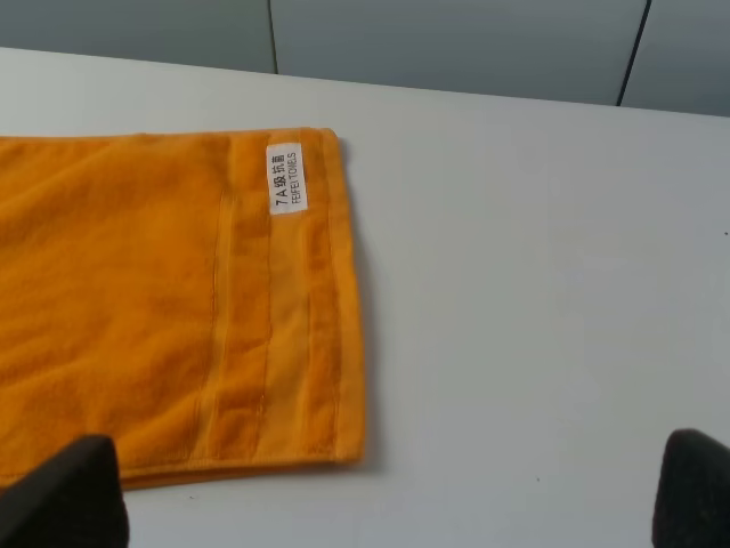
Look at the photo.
**When adding a border on one side to centre the towel at 180,314, which side is left without a border, right or left? Answer in JSON.**
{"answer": "right"}

**If x were measured rightward from the left edge, which of the towel at 180,314 and the image centre would have the higher x, the centre or the object? Answer in JSON.**
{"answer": "the centre"}

